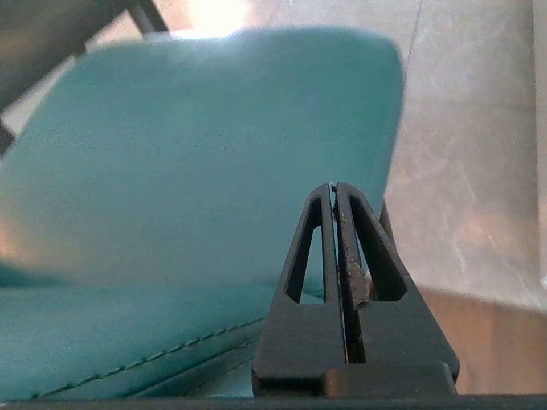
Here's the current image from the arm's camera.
Depth of the seat at (192, 159) from the viewer?
Answer: Depth: 11.6 in.
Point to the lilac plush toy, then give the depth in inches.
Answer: I can't see the lilac plush toy here.
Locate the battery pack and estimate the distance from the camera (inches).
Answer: I don't see a battery pack.
